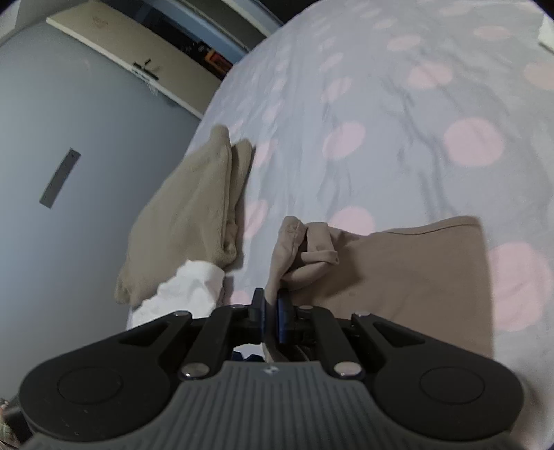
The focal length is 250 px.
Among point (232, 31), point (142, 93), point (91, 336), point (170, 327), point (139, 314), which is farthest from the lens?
point (232, 31)

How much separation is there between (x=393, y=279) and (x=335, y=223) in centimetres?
10.7

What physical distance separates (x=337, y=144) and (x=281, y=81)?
0.418 meters

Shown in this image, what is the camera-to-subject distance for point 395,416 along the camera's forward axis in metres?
0.039

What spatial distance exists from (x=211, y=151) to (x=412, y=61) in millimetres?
402

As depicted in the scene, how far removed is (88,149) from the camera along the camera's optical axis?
1349 mm

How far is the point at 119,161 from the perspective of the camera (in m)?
1.516

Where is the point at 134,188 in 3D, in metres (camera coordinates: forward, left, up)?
(1.577, 0.934, 0.308)

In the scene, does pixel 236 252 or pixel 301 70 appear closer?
pixel 236 252

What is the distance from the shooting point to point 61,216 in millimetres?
1178

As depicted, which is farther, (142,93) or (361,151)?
(142,93)

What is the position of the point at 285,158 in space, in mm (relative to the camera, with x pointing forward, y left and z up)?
(423, -21, 125)

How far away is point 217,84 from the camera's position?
2310mm

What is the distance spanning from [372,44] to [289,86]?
23.3 centimetres

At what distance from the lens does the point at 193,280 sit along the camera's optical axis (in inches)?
13.99

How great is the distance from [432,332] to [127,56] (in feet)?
7.668

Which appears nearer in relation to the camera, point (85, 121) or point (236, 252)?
point (236, 252)

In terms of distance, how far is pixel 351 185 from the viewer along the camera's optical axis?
0.967 ft

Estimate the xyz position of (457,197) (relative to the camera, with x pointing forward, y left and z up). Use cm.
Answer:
(19.4, -17.0, 3.4)

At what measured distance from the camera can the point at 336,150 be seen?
1.121ft

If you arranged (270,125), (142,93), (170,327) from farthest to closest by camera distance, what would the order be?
(142,93) → (270,125) → (170,327)

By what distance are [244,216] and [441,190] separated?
30.2 centimetres

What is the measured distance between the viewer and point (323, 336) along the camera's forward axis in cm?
7.5
